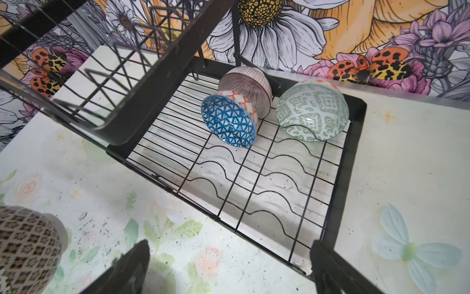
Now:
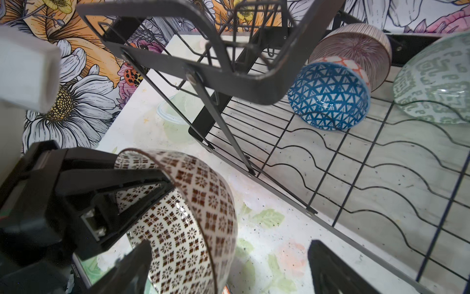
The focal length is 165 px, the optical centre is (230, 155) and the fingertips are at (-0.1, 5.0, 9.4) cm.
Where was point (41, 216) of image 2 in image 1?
out of view
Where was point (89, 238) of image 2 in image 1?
out of view
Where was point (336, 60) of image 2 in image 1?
[229, 94]
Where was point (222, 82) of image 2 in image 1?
[77, 126]
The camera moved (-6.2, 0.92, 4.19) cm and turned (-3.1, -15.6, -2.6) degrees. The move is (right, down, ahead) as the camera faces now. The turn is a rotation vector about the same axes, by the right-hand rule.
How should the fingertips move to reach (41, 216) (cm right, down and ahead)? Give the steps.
In image 1: out of view, so can't triangulate
Depth: about 8.8 cm
Right of the camera: about -10.1 cm
Down from the camera: about 3.0 cm
Offset = (right, down, depth) - fingertips = (-10.1, 3.0, 8.8) - (-0.1, 5.0, 9.4) = (-10.0, -2.0, -0.6) cm
Is that point where the fingertips would close? no
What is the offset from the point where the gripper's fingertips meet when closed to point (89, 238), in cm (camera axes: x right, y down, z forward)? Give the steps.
In image 1: out of view, so can't triangulate
Depth: about 11.8 cm
Right of the camera: about -10.1 cm
Down from the camera: about 5.5 cm
Offset = (right, down, depth) - fingertips = (-10.1, 5.5, 11.8) - (-0.1, 5.0, 9.4) = (-10.0, 0.5, 2.4) cm
Is that point where the fingertips would close? no
